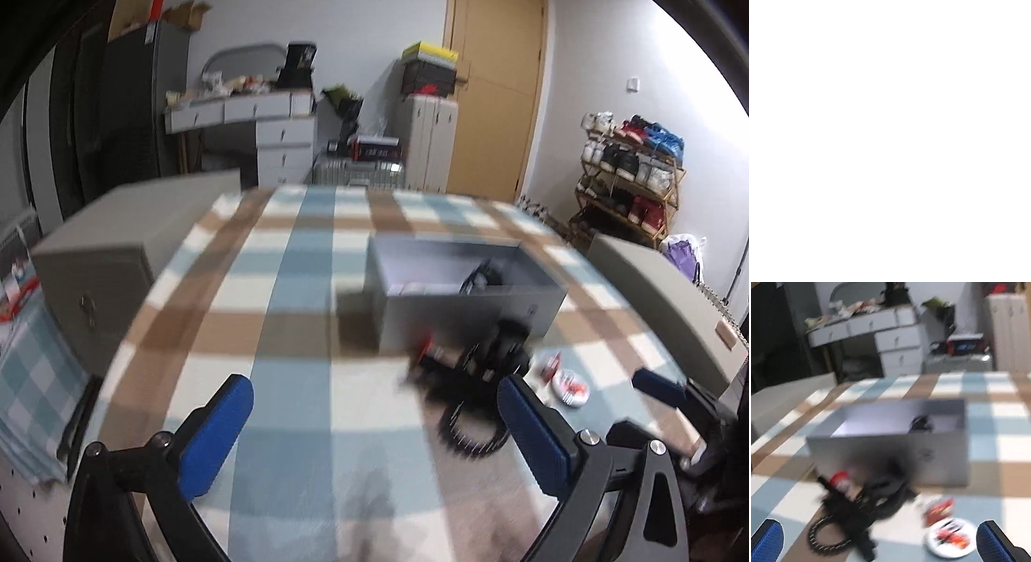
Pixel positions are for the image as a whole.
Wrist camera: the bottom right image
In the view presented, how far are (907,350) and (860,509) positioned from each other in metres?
1.654

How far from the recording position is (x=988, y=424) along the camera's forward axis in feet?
1.104

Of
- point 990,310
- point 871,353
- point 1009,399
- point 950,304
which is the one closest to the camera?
point 1009,399

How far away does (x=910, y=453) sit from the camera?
0.224 meters

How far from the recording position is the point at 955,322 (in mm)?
1896

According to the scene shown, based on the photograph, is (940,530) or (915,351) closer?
(940,530)

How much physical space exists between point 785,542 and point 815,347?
2.042 metres

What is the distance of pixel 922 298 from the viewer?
1883mm

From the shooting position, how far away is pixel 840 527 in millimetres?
201

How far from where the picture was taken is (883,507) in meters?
0.194

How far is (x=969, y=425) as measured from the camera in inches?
13.57

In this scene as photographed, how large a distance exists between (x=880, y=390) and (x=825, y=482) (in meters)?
0.403

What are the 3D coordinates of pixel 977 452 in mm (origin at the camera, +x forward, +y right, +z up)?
(275, 109, -36)

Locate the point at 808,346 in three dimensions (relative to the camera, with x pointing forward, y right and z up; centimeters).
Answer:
(196.1, -74.5, 71.5)

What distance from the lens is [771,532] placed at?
85 mm

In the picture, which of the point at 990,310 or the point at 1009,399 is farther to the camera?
the point at 990,310

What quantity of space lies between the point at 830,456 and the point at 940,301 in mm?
1773

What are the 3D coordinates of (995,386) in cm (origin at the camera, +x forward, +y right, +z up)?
(49.2, 23.9, 8.8)

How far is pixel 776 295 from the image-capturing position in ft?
5.631

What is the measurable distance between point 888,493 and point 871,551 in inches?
2.06

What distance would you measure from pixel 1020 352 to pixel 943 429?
4.850 ft

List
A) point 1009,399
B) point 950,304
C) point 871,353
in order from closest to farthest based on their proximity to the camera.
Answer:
point 1009,399, point 950,304, point 871,353

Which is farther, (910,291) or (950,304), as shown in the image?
(910,291)
